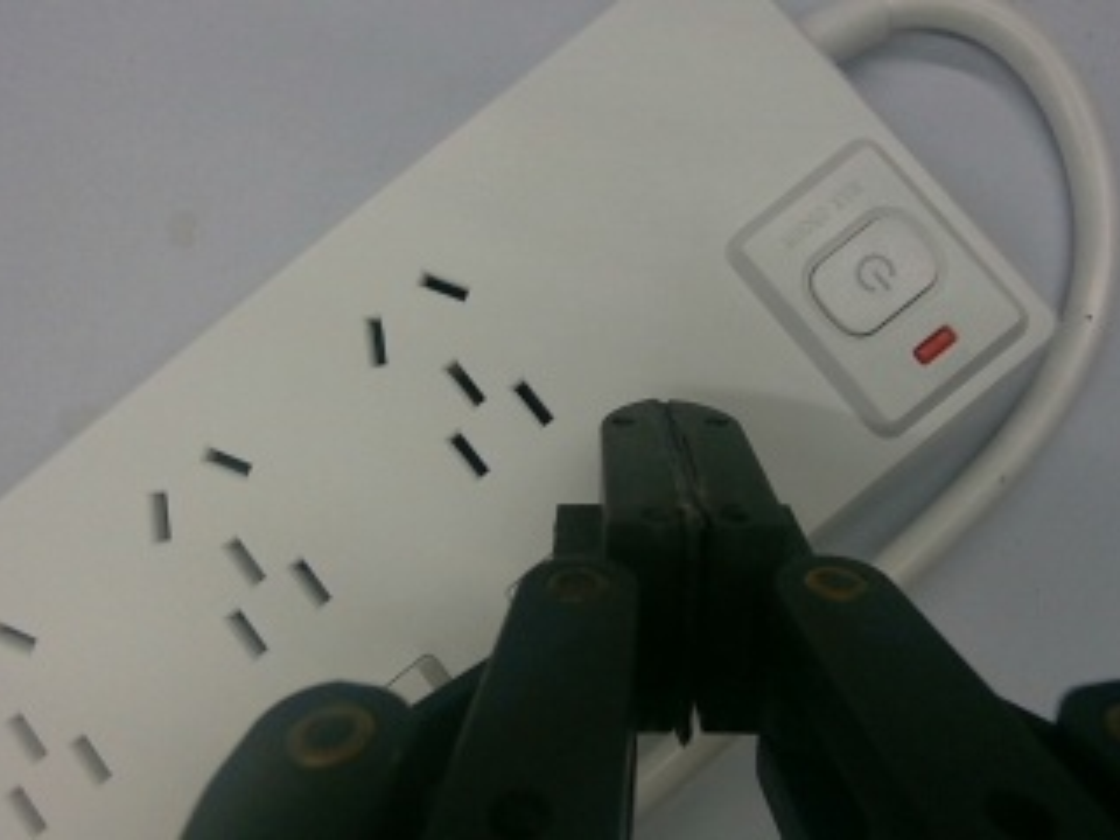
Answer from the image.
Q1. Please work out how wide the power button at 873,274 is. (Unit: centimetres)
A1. 1.8 cm

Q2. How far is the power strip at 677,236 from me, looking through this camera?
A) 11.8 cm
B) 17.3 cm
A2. A) 11.8 cm

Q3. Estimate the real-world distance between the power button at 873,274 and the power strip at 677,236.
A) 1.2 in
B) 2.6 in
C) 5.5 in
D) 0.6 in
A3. A) 1.2 in

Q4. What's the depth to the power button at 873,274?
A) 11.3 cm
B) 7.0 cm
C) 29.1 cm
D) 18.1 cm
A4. A) 11.3 cm

